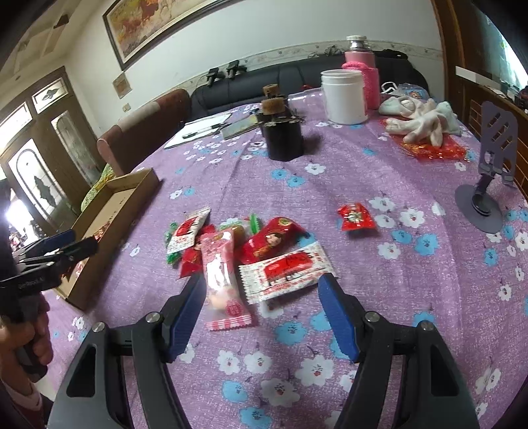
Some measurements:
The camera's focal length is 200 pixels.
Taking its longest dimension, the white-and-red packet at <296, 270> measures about 3in.
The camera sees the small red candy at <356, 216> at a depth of 7in.
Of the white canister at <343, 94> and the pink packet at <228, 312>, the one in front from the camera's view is the pink packet.
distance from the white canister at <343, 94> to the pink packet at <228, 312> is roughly 15in
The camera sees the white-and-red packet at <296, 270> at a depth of 6in.
